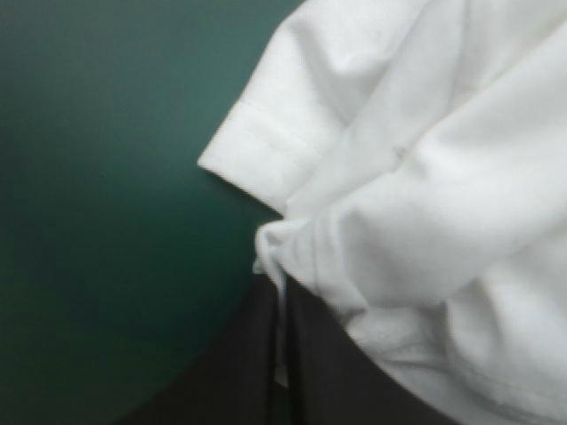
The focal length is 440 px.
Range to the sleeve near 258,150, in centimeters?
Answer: 11.9 centimeters.
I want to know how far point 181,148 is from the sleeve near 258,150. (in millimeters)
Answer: 21 millimeters.
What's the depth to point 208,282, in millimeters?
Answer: 122 millimeters.
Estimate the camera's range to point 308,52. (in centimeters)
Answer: 11.8 centimeters.
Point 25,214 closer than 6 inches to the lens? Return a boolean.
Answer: True
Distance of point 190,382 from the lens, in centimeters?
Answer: 7.1 centimeters.
